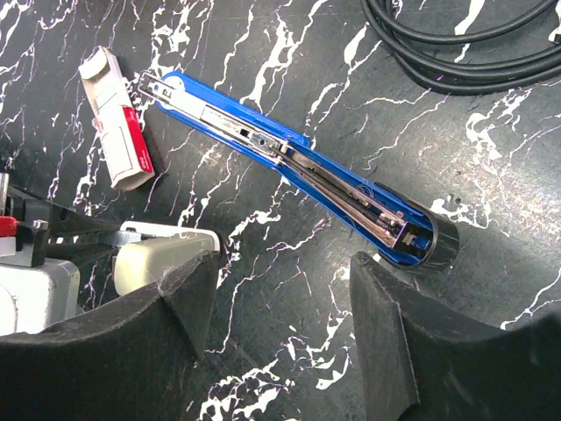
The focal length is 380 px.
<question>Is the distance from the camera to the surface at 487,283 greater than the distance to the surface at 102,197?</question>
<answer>Nope.</answer>
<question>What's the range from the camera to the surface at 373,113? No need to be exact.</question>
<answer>10 inches.</answer>
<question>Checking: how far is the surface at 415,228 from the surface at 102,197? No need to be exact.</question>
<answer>13 inches.</answer>
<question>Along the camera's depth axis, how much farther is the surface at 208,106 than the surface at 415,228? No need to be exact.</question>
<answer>5 inches.</answer>
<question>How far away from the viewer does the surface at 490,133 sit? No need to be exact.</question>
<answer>9 inches.</answer>
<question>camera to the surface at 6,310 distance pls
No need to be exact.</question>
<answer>6 inches.</answer>
